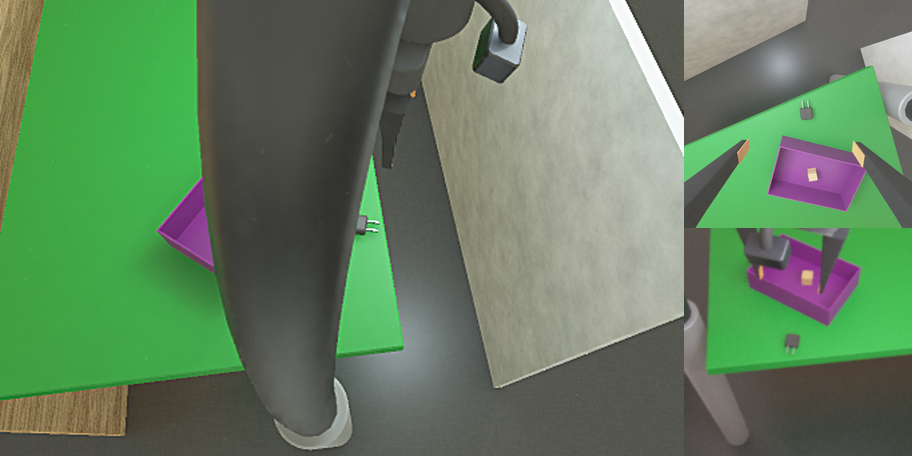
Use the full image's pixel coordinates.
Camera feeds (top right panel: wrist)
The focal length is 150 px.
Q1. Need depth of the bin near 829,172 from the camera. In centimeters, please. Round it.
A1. I'd estimate 40 cm.

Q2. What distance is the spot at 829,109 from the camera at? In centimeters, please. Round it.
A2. 35 cm.

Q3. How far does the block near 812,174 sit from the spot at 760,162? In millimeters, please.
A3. It's about 140 mm.

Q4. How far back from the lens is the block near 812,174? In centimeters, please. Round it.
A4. Around 37 cm.

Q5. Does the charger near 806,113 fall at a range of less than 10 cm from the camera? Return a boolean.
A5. false

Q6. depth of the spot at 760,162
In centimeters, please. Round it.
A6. Estimated at 39 cm.

